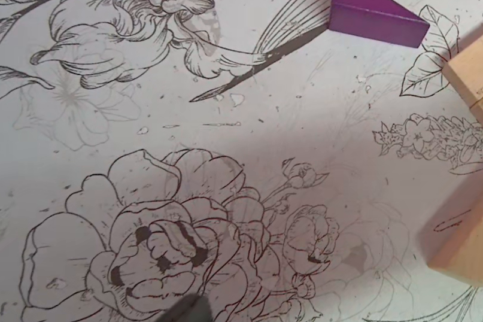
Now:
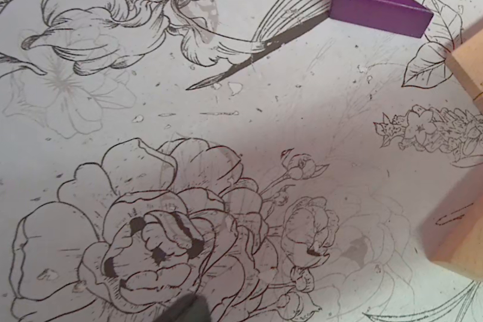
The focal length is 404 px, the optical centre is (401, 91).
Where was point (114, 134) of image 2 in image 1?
[119, 146]
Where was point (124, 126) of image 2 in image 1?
[130, 138]
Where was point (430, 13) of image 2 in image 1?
[426, 23]
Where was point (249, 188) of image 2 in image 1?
[251, 197]
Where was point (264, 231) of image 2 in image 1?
[266, 239]
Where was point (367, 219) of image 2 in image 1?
[367, 227]
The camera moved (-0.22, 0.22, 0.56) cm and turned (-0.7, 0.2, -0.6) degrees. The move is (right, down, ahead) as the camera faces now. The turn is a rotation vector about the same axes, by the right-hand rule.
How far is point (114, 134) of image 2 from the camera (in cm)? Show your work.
Match in image 1: (119, 146)
Lens distortion: small
Without the rotation = (119, 146) rotated by (0.7, -0.2, 0.6) degrees = (117, 138)
Disparity in y = 138 - 134 = 4 px, too small to triangulate
Depth: about 20.0 cm
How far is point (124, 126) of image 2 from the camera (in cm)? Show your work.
Match in image 1: (130, 138)
Lens distortion: small
Without the rotation = (130, 138) rotated by (0.7, -0.2, 0.6) degrees = (128, 130)
Disparity in x = 128 - 124 = 4 px, too small to triangulate
Depth: about 20.2 cm
